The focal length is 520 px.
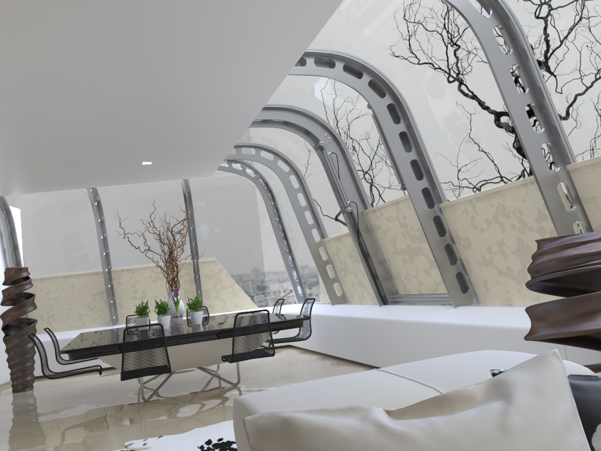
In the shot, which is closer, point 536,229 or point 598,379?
point 598,379

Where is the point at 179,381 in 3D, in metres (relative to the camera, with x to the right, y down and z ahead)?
(-1.61, 2.08, 6.91)

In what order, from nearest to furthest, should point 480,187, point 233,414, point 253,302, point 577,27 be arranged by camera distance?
point 233,414 → point 577,27 → point 480,187 → point 253,302

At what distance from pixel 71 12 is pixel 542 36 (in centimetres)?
304

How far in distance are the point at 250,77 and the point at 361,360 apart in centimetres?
376

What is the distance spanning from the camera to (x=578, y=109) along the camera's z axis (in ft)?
11.4

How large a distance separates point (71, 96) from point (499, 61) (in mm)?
3414

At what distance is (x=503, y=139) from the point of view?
13.6 ft

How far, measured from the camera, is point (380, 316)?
5.99 metres

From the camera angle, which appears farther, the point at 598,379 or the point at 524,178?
the point at 524,178

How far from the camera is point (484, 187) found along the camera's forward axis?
14.8ft

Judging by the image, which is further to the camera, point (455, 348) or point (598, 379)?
point (455, 348)

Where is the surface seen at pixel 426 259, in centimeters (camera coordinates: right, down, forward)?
(136, 36, 560)

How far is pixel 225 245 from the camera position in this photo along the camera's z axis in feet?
31.2

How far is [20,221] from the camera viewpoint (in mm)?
9022

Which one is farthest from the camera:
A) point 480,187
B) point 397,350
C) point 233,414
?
point 397,350

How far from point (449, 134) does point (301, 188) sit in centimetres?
358

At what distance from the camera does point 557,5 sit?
334 cm

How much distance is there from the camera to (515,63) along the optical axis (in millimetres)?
3664

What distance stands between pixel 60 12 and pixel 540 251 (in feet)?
10.1

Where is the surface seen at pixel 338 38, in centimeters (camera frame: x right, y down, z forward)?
(34, -167, 465)

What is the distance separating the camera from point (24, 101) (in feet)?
14.4

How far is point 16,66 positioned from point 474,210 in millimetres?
3841
